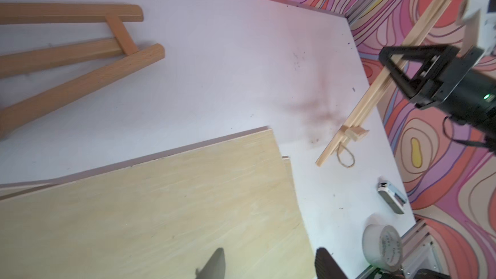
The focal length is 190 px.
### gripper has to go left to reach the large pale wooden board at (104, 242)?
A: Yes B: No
A

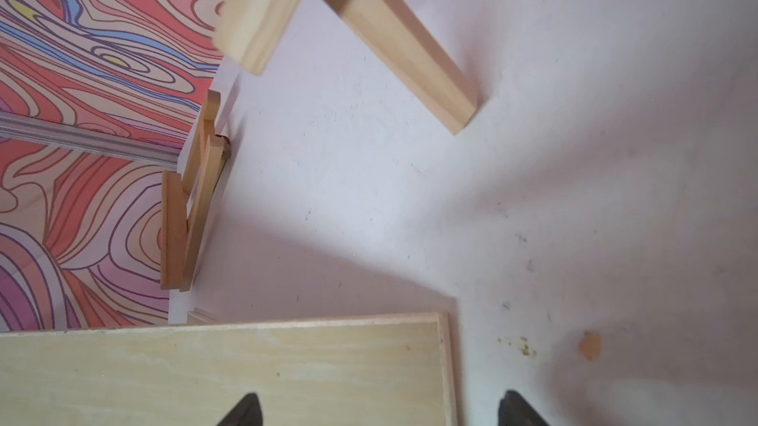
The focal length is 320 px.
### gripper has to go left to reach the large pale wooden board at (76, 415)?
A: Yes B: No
A

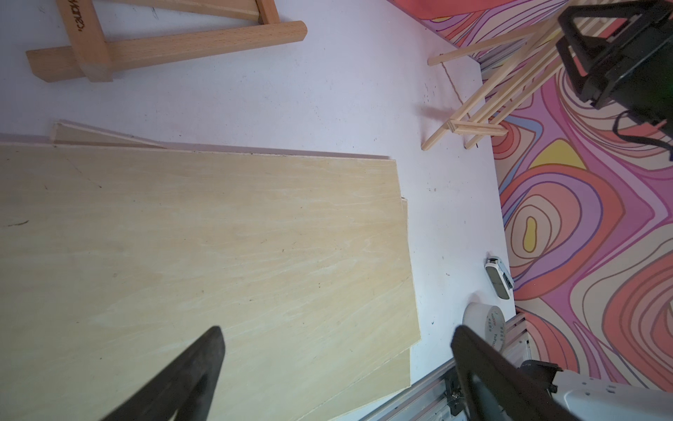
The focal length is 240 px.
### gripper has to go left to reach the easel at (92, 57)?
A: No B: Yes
B

